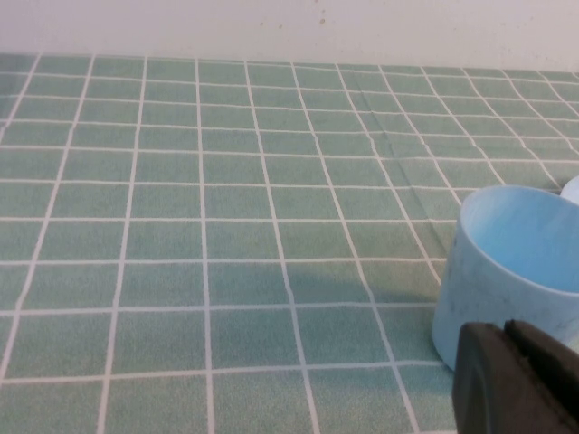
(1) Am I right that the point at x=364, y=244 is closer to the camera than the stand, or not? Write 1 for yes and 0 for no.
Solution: not in this picture
(2) What distance is the point at x=285, y=47 from the camera at, in cm?
Solution: 62.7
(3) cup visible? Write 1 for yes and 0 for no.
Solution: 1
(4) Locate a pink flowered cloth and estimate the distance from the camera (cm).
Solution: not in this picture
